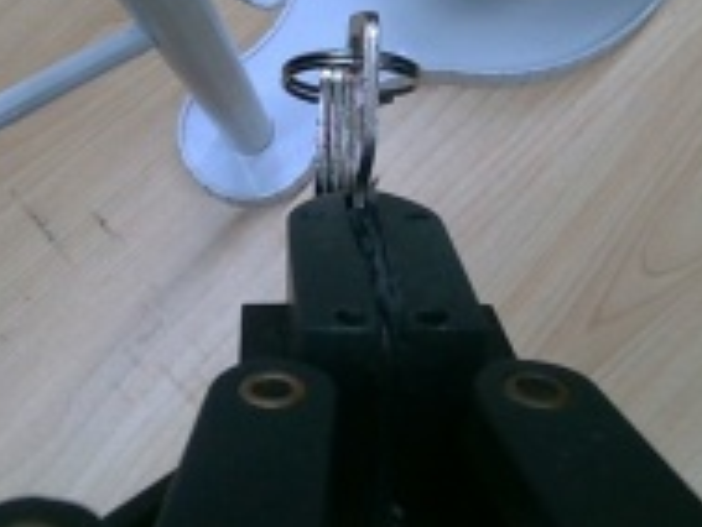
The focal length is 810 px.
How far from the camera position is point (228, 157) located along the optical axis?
31.9cm

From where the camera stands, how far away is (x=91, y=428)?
0.322 m

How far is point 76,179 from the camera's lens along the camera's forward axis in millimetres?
331

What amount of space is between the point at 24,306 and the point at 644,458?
0.304 meters

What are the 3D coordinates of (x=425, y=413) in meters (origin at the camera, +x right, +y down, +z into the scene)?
(0.007, 0.015, 0.084)

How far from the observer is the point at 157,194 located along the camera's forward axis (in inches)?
13.02

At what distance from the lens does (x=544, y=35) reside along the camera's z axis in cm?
32.4

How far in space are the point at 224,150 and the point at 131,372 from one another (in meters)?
0.098

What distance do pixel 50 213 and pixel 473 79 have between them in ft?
0.603

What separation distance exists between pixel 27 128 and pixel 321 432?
1.004ft

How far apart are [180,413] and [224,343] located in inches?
1.31

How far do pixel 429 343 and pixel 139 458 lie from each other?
10.45 inches

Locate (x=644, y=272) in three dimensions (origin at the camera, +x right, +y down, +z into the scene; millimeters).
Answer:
(114, 3, 328)

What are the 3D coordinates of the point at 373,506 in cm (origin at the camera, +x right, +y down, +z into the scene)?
(0.2, 2.5, 8.5)

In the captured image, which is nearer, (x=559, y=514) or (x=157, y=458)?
(x=559, y=514)

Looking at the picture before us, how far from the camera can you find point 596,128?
0.334 metres

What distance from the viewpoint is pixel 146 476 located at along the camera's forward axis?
321 mm

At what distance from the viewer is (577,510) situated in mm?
61

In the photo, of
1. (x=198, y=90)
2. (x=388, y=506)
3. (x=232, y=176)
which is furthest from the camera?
(x=232, y=176)

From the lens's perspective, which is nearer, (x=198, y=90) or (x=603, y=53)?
(x=198, y=90)

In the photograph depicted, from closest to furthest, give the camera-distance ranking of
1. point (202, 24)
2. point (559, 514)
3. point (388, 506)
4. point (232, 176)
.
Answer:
point (559, 514) < point (388, 506) < point (202, 24) < point (232, 176)

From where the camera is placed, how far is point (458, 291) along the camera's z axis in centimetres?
9.0

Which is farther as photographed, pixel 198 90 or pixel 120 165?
pixel 120 165
